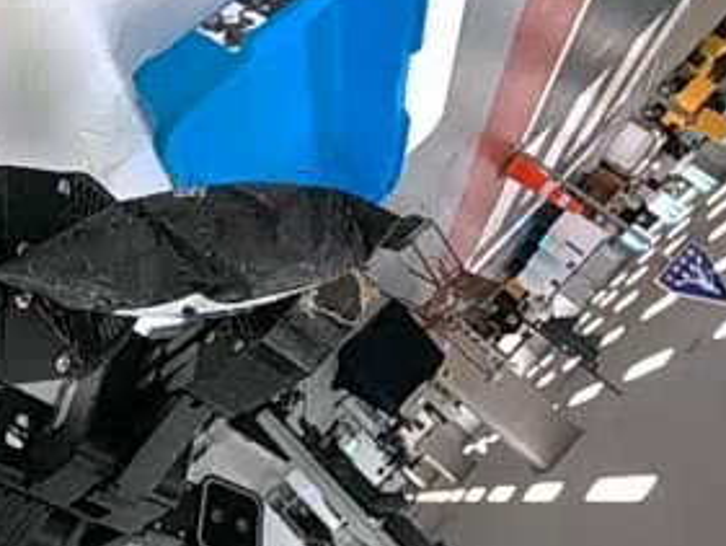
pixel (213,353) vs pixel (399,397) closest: pixel (213,353)
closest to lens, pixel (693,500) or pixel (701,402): pixel (693,500)
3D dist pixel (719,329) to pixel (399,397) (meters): 3.59
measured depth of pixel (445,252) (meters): 5.38
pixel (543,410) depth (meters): 8.01
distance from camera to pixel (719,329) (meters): 6.04
